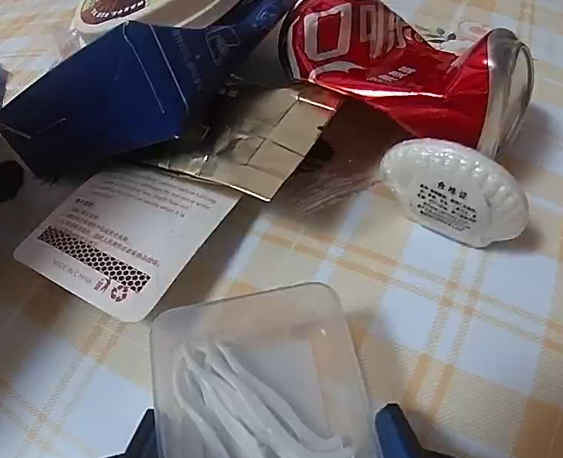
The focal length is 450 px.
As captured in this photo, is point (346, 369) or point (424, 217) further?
point (424, 217)

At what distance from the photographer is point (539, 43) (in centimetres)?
24.5

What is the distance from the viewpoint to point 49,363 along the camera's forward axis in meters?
0.144

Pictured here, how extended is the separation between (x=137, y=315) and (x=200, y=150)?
62 mm

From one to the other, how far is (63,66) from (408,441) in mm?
166

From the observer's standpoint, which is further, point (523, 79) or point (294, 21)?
point (294, 21)

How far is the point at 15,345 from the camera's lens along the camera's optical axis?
151 mm

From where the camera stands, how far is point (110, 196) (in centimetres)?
17.0

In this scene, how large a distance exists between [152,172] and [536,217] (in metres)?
0.152

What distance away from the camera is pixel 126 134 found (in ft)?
0.523

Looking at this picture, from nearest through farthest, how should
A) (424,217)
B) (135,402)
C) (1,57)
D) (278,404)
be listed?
(278,404), (135,402), (424,217), (1,57)

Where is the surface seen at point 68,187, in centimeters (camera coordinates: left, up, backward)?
(10.2, 2.3, -20.2)

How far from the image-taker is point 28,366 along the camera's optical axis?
14.4 centimetres

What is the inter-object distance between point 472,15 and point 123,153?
24.5 cm

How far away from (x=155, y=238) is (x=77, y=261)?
3.0 cm

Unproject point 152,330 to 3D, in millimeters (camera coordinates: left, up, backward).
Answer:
(39, -30, -130)

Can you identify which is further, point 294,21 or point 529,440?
point 294,21

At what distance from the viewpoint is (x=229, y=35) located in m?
0.149

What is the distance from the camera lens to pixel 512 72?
137 mm

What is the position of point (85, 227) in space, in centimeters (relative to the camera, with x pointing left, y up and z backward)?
(7.3, 0.2, -15.9)

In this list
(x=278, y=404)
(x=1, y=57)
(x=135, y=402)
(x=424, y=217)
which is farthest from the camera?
(x=1, y=57)

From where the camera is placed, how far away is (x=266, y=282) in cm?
15.4

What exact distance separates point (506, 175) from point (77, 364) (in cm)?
15.6
